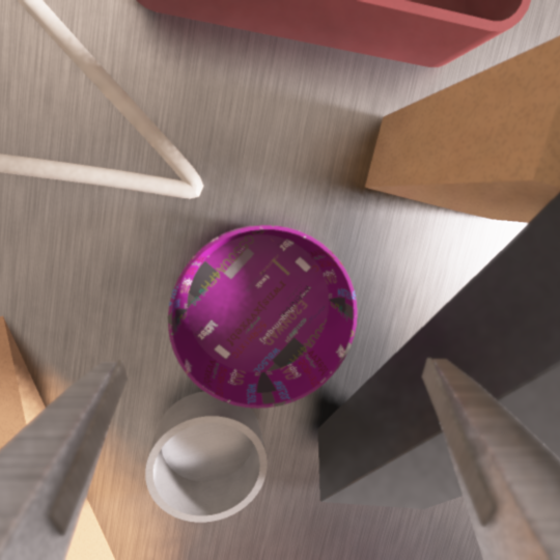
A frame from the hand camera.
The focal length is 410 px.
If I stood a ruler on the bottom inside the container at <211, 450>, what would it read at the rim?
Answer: Approx. 0.022 m.
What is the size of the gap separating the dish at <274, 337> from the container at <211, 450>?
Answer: Approx. 0.007 m.
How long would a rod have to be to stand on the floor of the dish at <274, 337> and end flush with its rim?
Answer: Approx. 0.023 m.
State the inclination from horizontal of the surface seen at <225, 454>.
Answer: Approx. 0 degrees.
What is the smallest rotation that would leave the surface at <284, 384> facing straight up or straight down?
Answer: Approx. 79 degrees.
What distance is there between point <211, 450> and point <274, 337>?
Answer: Approx. 0.064 m.
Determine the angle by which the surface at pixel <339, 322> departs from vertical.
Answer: Approx. 12 degrees.
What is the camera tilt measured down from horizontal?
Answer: Approx. 75 degrees.
